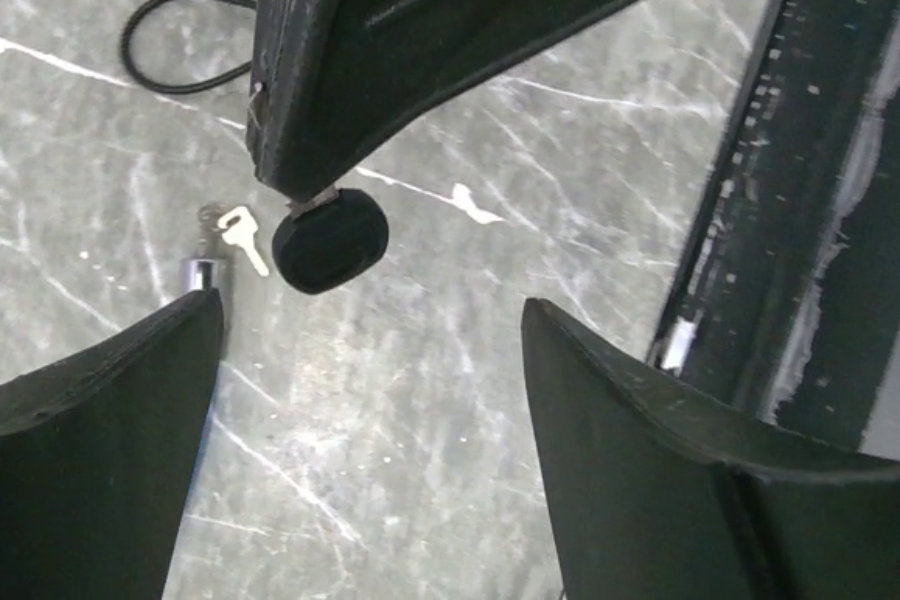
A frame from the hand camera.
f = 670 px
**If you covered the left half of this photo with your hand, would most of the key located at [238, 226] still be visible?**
No.

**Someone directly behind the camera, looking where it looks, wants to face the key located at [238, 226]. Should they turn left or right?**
Left.

